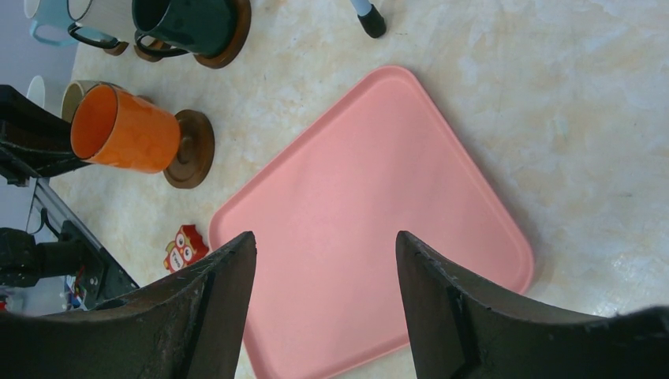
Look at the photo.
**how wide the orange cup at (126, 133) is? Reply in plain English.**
Looks like 82 mm.

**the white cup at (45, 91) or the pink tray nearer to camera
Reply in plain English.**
It's the pink tray.

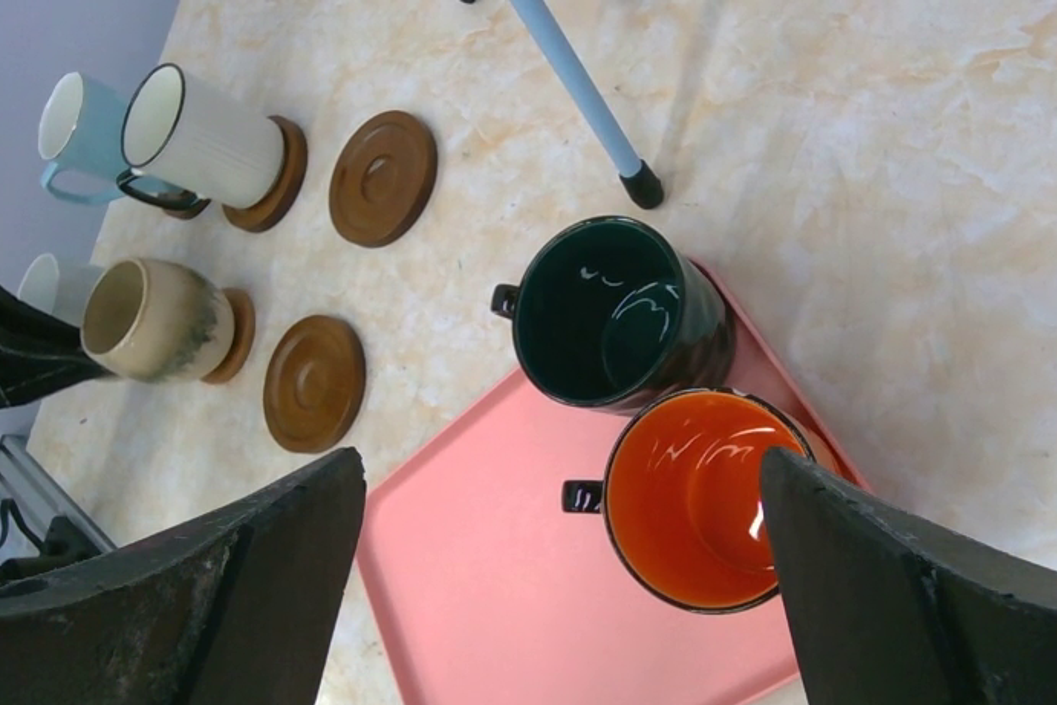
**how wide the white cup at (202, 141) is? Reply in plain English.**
Looks like 85 mm.

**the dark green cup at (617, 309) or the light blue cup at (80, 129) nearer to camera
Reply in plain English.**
It's the dark green cup.

